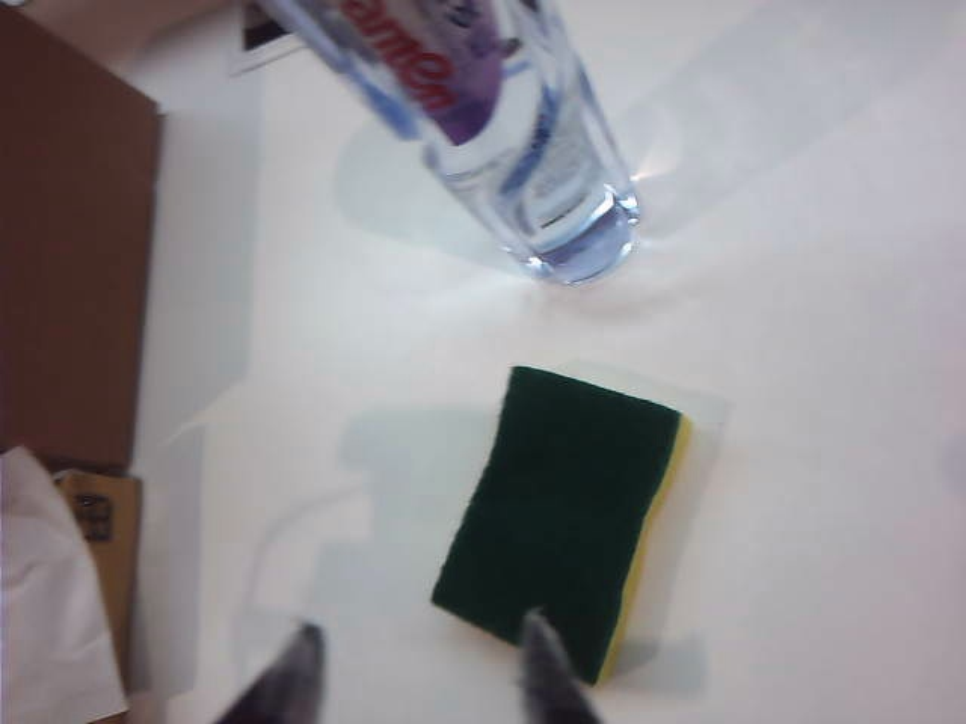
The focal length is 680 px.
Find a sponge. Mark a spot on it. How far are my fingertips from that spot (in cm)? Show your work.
Where the fingertips would meet: pixel (427, 627), depth: about 9.6 cm
Sponge: pixel (565, 501), depth: about 25.7 cm
Forward = object depth - fingertip depth = 25.7 - 9.6 = 16.1 cm
Right of the fingertips: about 3.6 cm
Down from the fingertips: about 1.6 cm
Total distance = sqrt(forward^2 + right^2 + down^2) = sqrt(16.1^2 + 3.6^2 + 1.6^2) = 16.6 cm
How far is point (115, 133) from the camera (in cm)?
40.5
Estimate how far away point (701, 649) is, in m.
0.25
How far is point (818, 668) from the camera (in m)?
0.24
